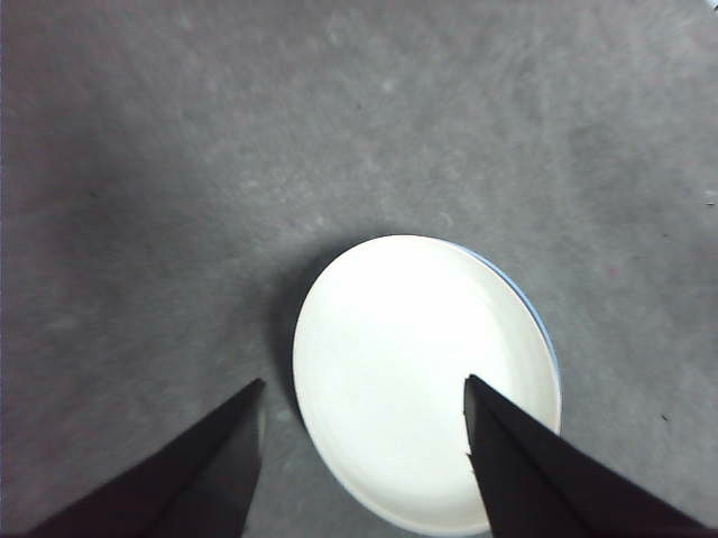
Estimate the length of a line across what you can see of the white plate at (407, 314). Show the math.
Actual size ~ 19.4 cm
Edge pixels: (343, 486), (498, 270)
Size in pixels = sqrt((498 - 343)**2 + (486 - 270)**2) = 266 px
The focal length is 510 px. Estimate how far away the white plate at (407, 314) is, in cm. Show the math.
Distance = focal length * actual size / size in pixels = 510 * 19.4 / 266 = 37.2 cm
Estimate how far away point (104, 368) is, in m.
0.314
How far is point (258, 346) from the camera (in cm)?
34.8
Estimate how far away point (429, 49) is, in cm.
50.2
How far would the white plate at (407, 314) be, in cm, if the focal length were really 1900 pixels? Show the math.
Distance = focal length * actual size / size in pixels = 1900 * 19.4 / 266 = 138.6 cm
